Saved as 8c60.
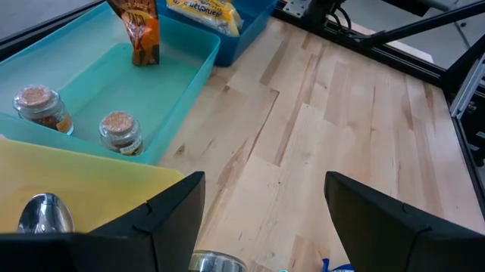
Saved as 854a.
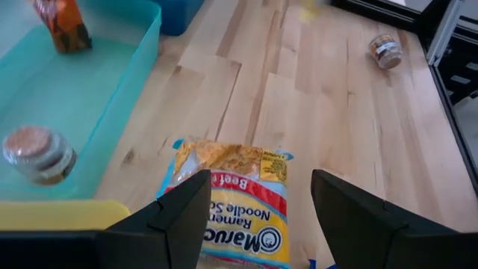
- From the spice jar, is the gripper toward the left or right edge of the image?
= right
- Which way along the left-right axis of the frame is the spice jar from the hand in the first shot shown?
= left
